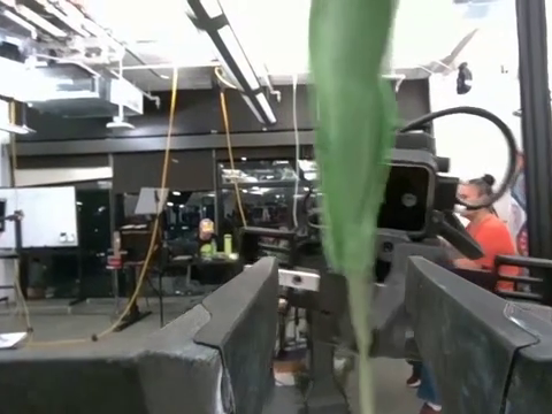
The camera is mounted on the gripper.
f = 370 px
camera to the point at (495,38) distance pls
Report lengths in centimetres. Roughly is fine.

It's roughly 374 centimetres from the lens.

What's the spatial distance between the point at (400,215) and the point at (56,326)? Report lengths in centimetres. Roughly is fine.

roughly 498 centimetres

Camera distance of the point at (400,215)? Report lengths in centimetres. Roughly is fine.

It's about 23 centimetres away.

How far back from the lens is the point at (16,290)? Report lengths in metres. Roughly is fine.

The depth is 4.86 metres.

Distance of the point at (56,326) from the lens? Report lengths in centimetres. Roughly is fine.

Somewhere near 432 centimetres.

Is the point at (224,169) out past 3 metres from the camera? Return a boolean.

True

